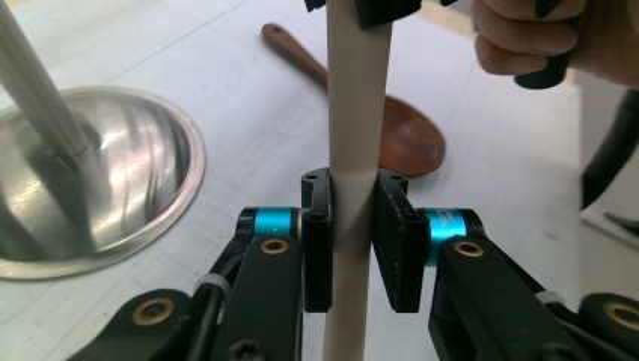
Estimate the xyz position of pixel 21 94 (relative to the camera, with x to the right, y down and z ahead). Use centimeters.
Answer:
(-14.0, -4.1, 15.3)

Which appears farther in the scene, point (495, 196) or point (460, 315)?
point (495, 196)

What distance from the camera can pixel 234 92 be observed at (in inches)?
10.66

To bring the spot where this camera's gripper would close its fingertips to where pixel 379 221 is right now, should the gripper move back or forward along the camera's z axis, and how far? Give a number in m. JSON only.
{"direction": "back", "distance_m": 0.017}

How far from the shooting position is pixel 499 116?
0.32m

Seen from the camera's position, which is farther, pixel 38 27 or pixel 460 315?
pixel 38 27

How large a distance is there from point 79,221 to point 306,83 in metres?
0.20

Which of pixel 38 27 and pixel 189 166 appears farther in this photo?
pixel 38 27

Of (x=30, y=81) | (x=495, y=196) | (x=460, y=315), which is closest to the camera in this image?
(x=460, y=315)

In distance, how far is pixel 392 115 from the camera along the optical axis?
27.0 cm

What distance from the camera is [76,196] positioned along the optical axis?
18.9cm

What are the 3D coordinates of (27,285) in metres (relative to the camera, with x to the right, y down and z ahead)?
(-0.148, 0.053, 0.165)

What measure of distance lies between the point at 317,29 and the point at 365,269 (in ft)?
1.00

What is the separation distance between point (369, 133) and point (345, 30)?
0.03 m

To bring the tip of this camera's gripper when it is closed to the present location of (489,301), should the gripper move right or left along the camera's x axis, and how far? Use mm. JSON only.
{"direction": "right", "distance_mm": 19}

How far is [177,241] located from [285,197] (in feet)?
0.23

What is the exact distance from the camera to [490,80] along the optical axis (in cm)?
35.1

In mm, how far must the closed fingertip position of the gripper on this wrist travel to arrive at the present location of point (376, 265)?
104

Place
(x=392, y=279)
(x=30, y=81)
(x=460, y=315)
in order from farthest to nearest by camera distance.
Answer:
(x=30, y=81) > (x=392, y=279) > (x=460, y=315)

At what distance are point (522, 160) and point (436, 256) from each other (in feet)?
0.85

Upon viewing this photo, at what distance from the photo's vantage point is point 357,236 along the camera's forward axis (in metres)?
0.10

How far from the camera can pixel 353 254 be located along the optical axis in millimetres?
105

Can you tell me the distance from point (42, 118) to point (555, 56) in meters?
0.26

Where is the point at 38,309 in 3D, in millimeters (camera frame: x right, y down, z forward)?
(-138, 63, 160)

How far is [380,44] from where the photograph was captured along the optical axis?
81 millimetres

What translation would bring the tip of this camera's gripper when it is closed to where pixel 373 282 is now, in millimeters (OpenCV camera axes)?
(23, 54, 85)

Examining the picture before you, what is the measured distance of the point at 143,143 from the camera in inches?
8.57
